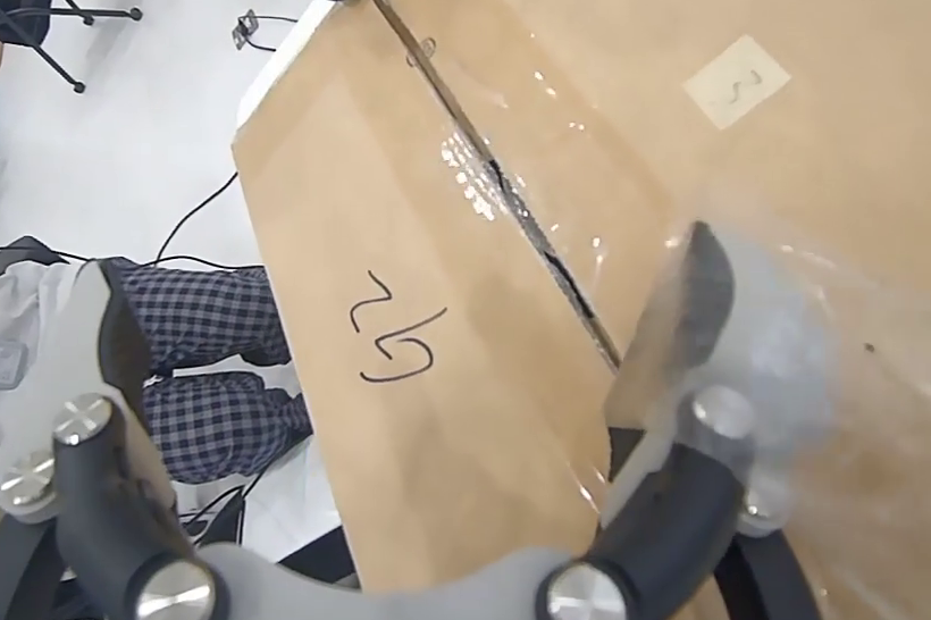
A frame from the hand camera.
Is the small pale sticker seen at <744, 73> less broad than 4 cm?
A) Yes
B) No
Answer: A)
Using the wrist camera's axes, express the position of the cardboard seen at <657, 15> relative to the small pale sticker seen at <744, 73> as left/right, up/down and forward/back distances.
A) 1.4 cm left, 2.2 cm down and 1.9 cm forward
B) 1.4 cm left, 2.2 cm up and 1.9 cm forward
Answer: B)
